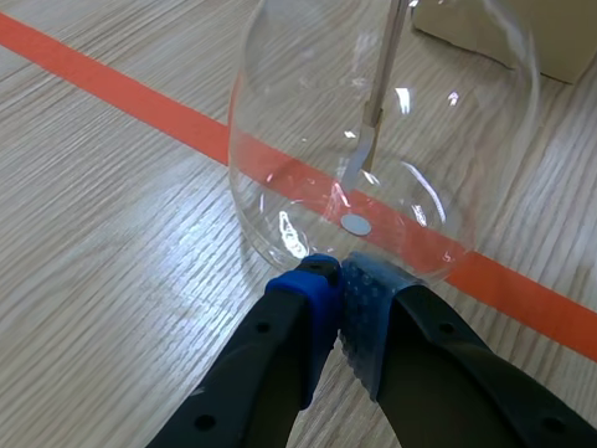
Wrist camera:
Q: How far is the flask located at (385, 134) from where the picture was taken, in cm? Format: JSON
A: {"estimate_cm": 22.0}
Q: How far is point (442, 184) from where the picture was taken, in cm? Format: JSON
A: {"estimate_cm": 20.9}
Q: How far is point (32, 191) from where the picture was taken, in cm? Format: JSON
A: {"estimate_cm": 19.6}
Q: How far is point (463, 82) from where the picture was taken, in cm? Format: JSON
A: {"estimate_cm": 25.5}
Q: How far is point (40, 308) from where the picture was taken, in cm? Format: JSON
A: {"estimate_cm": 16.6}
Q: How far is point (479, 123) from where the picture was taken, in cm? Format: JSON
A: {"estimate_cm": 23.6}
